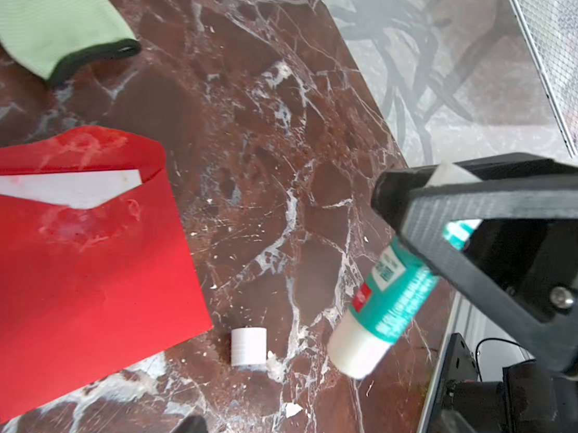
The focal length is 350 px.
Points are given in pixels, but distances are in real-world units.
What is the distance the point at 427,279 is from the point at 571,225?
0.172 feet

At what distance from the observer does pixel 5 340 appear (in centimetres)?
17.3

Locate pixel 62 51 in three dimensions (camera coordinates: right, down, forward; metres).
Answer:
(-0.130, -0.089, 0.222)

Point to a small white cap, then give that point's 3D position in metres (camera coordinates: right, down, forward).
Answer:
[249,348], at (-0.025, 0.083, 0.234)

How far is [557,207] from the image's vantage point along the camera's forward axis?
0.10 m

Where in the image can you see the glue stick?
(386, 297)

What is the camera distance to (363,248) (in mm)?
393

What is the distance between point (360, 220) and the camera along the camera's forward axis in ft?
1.33

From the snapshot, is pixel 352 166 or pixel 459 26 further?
pixel 459 26

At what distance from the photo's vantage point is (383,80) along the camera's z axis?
59.9cm

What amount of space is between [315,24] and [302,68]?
0.10 metres

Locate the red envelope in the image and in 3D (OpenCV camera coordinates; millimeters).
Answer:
[75,273], at (-113, 29, 199)

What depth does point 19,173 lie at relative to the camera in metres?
0.20

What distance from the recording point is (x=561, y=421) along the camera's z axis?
28.9 centimetres

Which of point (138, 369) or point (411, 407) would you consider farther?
point (411, 407)

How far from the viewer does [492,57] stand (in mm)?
500

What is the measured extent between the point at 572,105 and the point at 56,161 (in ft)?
1.68

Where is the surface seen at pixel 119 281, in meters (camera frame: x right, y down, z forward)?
(-0.097, 0.036, 0.212)

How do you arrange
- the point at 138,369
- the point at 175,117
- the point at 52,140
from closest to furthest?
the point at 52,140 < the point at 138,369 < the point at 175,117

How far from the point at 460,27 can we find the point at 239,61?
36.1 centimetres
